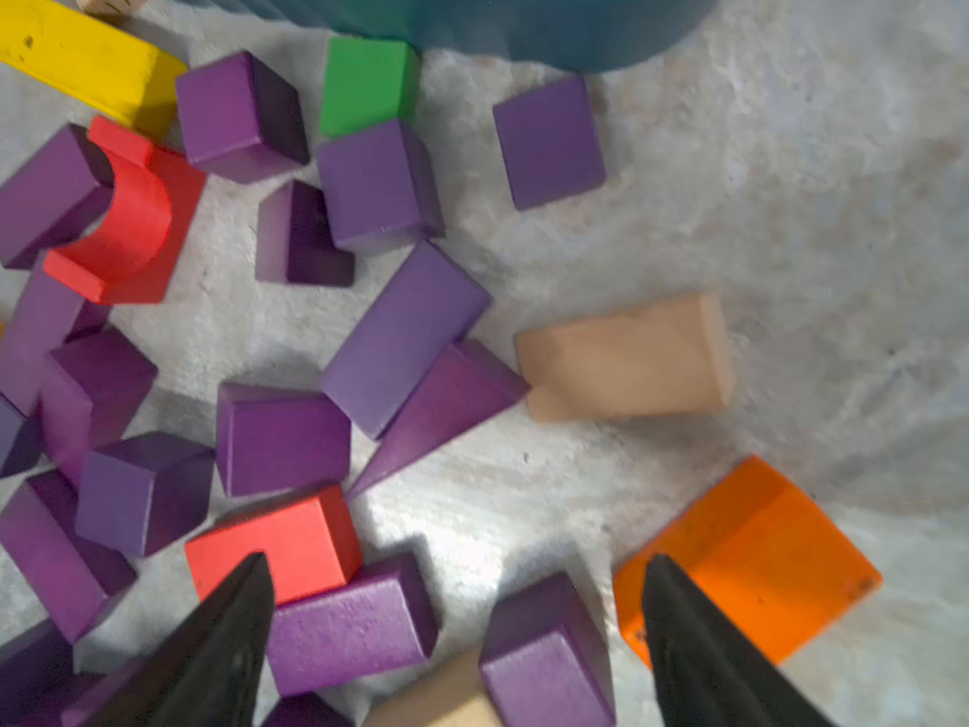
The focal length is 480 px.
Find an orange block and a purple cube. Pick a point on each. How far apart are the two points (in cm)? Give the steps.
Orange block: at (753, 559), depth ≈ 12.5 cm
Purple cube: at (547, 650), depth ≈ 13.7 cm
Offset across the image ≈ 6.0 cm
Depth offset = 13.7 - 12.5 = 1.2 cm
Distance = sqrt(offset across the image^2 + depth offset^2) = sqrt(6.0^2 + 1.2^2) = 6.1 cm
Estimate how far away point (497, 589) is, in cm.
16.8
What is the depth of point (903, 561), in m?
0.14
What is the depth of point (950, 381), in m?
0.14
